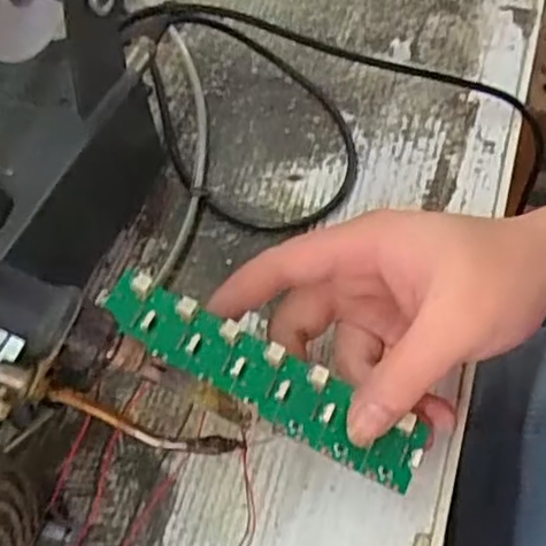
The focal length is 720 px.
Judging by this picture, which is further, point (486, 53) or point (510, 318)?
point (486, 53)

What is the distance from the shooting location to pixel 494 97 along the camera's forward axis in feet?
1.296

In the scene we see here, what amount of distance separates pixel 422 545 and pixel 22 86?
0.857 feet

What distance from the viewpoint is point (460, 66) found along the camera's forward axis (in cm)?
41.4

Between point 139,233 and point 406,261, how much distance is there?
0.498ft

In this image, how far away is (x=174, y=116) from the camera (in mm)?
407

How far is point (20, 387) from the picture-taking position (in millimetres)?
211

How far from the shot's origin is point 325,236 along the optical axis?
289mm

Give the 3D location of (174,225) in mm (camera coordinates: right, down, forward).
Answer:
(-50, -24, 374)

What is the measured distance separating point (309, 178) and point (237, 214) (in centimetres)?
4.4

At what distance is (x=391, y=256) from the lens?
28.1 cm

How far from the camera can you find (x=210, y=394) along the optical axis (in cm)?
23.2

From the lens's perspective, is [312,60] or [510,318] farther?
[312,60]

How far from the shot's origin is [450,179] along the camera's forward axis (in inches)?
14.91

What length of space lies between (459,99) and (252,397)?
222mm

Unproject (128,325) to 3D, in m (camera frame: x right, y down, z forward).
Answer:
(-0.056, 0.021, 0.284)

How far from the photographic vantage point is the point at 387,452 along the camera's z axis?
0.279 metres

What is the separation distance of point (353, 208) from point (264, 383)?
5.05 inches

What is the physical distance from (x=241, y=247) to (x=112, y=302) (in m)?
0.096

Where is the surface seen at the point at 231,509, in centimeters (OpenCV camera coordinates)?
(-1.7, 10.1, 30.4)
